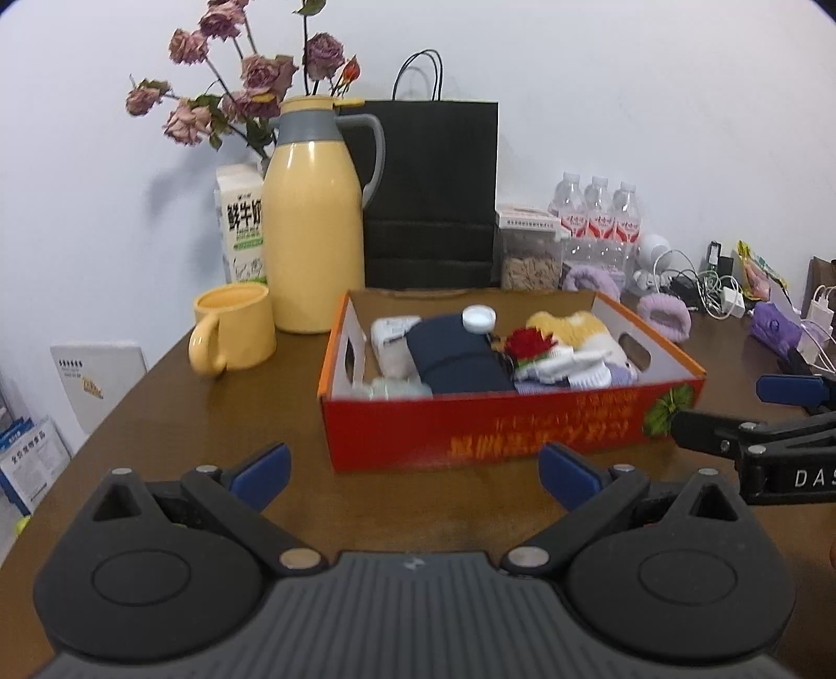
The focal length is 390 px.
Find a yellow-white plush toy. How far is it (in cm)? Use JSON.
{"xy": [575, 324], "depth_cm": 40.7}
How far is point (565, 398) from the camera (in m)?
0.262
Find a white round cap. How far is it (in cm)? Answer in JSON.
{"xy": [479, 318], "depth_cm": 34.3}
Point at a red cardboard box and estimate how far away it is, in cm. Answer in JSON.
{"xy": [486, 423], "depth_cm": 26.6}
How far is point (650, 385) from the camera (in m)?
0.267
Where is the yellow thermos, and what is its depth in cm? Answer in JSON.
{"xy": [313, 219], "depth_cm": 44.7}
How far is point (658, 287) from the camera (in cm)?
69.7
